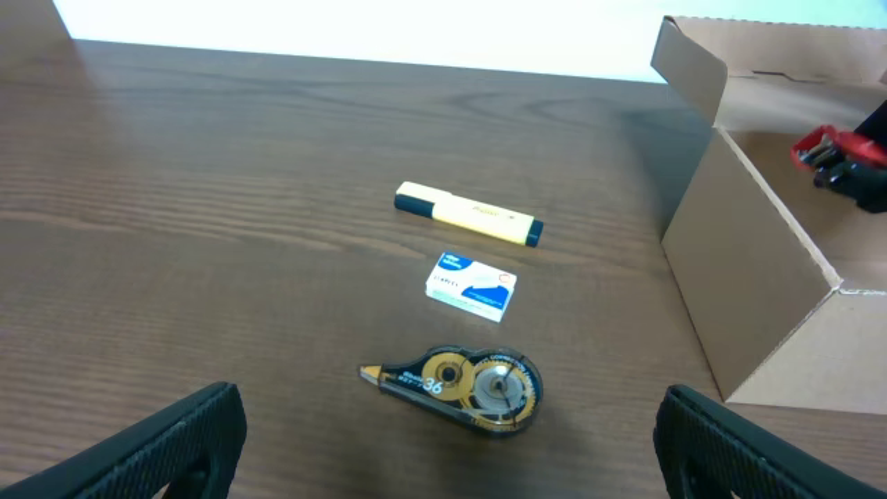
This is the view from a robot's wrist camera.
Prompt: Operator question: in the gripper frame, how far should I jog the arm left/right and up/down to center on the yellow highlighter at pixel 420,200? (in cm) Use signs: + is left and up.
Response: 2.0, -4.7

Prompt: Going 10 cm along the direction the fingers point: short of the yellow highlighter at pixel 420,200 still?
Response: yes

